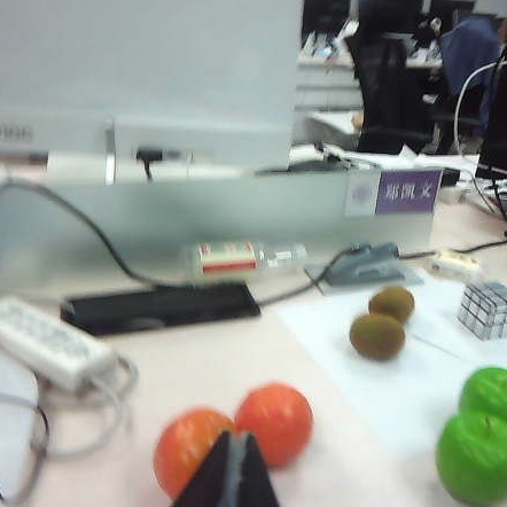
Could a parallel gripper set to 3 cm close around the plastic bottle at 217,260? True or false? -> False
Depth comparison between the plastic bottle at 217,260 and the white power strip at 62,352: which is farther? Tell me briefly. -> The plastic bottle, it's more distant.
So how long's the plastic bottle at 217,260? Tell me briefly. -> It measures roughly 19.4 cm.
